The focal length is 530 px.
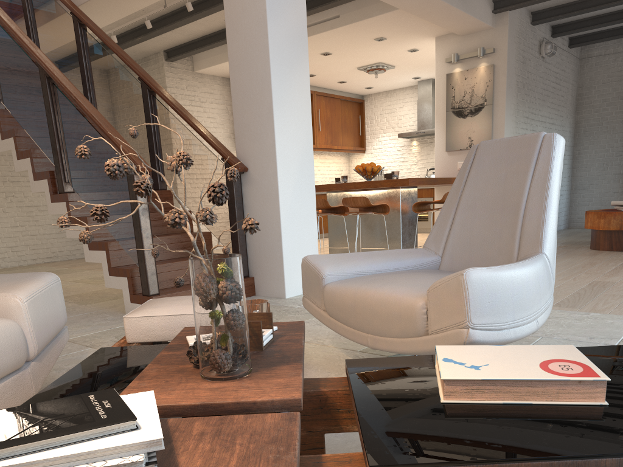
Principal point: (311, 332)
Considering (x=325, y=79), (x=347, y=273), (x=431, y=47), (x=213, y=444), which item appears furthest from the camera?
(x=325, y=79)

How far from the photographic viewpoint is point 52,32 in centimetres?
552

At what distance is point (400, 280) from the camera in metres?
2.14

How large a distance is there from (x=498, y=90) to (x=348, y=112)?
181 inches

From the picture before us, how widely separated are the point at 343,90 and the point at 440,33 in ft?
12.3

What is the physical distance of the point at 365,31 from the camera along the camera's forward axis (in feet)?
22.3

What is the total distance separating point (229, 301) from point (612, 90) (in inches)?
398

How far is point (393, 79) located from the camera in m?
9.74

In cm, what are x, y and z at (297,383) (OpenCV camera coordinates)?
(-3, 11, 116)

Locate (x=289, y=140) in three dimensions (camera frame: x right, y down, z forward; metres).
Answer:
(-0.17, -1.49, 4.12)

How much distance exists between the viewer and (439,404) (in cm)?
111

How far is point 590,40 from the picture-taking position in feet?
27.3

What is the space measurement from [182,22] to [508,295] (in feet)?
20.4

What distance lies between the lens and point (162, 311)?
1.93m

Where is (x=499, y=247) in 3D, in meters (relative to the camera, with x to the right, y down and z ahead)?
(0.82, -0.37, 2.31)

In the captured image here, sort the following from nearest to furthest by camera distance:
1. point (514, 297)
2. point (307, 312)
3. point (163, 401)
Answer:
point (163, 401) → point (514, 297) → point (307, 312)

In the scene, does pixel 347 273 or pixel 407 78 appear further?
pixel 407 78

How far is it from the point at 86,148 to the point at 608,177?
9.98m

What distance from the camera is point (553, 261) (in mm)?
2168

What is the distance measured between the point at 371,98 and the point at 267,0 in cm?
784

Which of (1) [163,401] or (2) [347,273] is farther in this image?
(2) [347,273]

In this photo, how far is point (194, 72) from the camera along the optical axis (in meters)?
8.39

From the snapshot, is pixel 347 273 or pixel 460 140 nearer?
pixel 347 273
